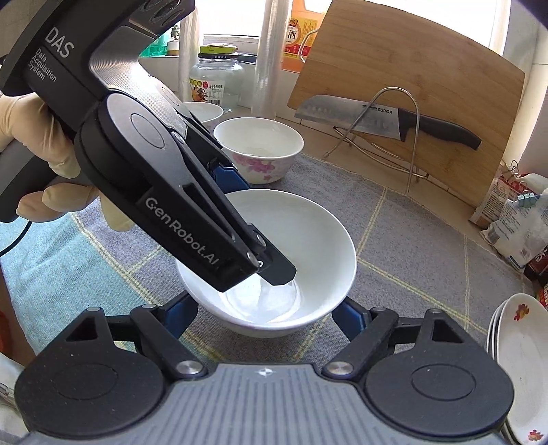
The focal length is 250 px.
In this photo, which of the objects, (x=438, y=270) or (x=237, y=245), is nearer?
(x=237, y=245)

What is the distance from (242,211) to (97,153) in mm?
115

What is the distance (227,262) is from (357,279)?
0.168m

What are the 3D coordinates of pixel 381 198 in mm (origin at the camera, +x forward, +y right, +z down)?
(326, 162, -51)

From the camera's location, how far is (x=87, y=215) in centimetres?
23.4

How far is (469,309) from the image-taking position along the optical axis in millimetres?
205

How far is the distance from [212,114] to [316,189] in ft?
0.691

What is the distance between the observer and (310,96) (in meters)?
0.370

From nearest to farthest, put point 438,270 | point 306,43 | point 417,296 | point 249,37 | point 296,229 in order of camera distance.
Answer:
point 296,229 → point 417,296 → point 438,270 → point 306,43 → point 249,37

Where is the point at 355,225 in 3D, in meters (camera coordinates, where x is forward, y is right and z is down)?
(0.277, 0.102, -0.010)

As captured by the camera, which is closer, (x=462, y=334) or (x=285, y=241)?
(x=462, y=334)

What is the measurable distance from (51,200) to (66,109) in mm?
57

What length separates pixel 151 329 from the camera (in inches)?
2.92

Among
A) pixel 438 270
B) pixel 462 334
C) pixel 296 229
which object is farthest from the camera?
pixel 438 270

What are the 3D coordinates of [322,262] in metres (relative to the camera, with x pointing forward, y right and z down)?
(0.156, 0.036, 0.017)

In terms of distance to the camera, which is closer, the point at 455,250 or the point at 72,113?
the point at 72,113

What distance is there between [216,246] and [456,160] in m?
0.360

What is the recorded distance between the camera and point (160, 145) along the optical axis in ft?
0.260

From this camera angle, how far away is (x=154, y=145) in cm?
7.5

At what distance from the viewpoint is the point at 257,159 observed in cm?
25.6

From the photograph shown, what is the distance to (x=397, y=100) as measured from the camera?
29.4 cm

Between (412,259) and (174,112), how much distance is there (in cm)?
26.7

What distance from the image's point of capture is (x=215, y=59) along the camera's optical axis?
39.4 cm
